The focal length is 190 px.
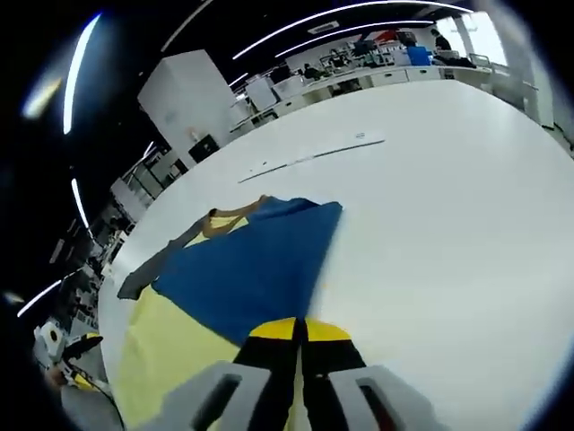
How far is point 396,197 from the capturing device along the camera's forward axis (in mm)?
163

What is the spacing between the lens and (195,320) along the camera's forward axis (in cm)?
16.1

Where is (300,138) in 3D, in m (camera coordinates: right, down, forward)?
(0.010, -0.205, 0.396)

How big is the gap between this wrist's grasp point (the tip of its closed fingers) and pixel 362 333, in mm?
42

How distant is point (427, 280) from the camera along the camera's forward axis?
0.336 ft

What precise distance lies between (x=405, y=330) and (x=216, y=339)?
150 millimetres

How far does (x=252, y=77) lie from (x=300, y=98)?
2.202ft

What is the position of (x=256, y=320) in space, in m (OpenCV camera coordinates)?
(-0.029, 0.068, 0.127)

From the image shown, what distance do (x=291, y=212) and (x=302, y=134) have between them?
301 mm

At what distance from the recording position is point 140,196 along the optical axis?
4042mm

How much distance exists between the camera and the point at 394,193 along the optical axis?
16.9cm

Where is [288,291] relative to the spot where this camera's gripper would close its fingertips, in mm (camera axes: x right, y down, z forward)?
(-17, -9, 8)

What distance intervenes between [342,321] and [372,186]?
0.463ft

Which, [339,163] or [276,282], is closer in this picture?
[276,282]

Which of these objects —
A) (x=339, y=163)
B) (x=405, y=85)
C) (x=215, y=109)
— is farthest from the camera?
(x=215, y=109)

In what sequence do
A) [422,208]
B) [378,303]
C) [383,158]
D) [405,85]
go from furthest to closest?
[405,85]
[383,158]
[422,208]
[378,303]

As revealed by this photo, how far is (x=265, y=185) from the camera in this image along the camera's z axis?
30.8 cm

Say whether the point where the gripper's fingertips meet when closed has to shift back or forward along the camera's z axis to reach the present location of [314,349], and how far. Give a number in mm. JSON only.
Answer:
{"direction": "back", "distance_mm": 55}

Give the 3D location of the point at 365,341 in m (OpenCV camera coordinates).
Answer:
(0.043, 0.071, 0.098)

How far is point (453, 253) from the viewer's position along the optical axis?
0.102 metres

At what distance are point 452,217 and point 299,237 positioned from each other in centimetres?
14.0

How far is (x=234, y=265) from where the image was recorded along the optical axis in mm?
185

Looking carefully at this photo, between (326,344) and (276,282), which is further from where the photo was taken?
(276,282)

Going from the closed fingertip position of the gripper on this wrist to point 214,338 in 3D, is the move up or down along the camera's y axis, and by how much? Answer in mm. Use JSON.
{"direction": "down", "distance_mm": 43}

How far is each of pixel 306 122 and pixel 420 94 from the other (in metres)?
0.353

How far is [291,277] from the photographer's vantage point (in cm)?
14.5

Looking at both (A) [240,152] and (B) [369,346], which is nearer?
(B) [369,346]
